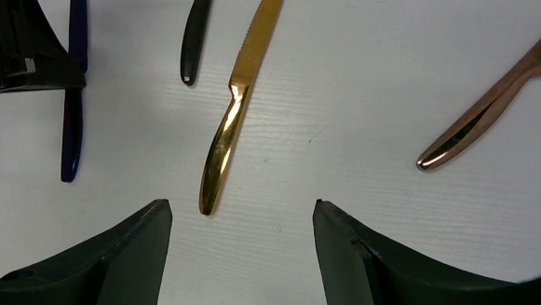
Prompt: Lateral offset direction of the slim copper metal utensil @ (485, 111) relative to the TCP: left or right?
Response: right

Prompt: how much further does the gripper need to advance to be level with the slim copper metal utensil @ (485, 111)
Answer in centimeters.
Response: about 10.1 cm

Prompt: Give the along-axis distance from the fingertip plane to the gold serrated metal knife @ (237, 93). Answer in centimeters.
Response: about 14.4 cm

